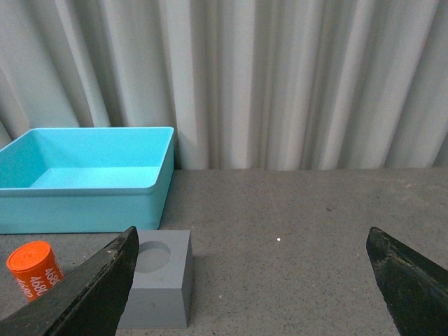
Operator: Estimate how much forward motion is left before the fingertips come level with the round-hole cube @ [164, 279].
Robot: Roughly 0.128m ahead of the tips.
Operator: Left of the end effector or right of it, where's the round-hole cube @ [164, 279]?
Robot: Going by the photo, left.
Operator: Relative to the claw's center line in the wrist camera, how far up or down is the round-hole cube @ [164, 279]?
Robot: Offset is 0.186m down.
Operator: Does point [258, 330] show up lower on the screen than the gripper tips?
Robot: Yes.
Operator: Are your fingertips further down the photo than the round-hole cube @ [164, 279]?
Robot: No.
